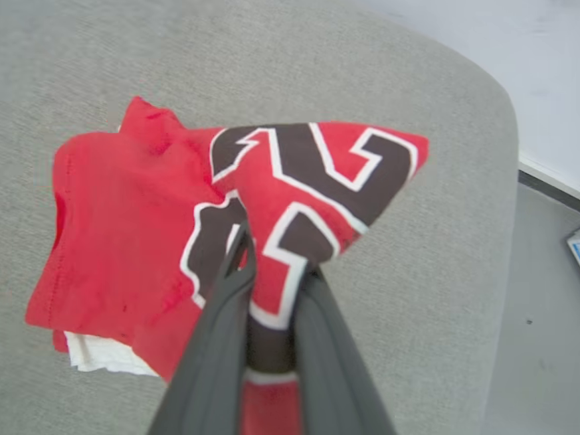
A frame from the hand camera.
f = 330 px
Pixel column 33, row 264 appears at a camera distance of 214 mm.
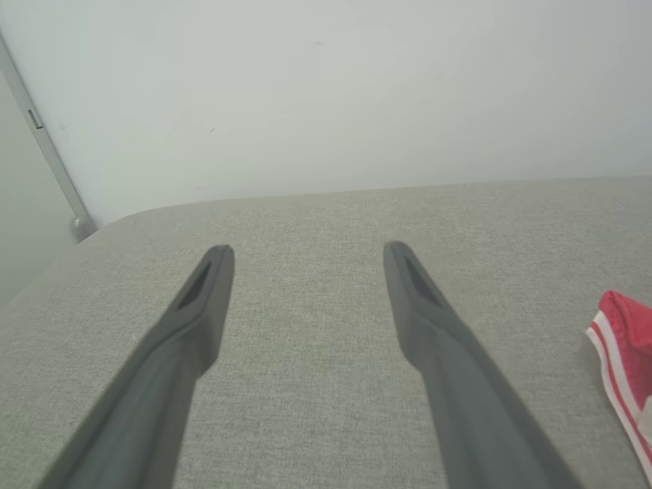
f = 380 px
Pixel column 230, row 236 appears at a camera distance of 405 mm.
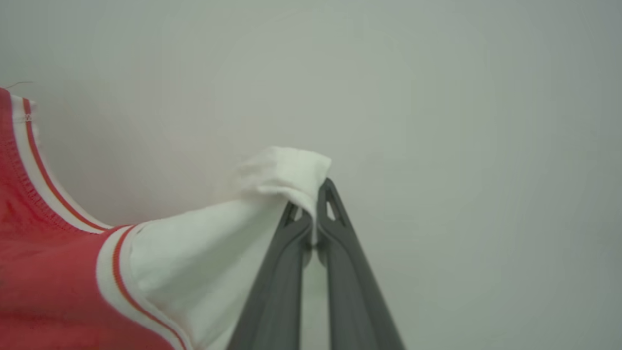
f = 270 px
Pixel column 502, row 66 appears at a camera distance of 248 mm.
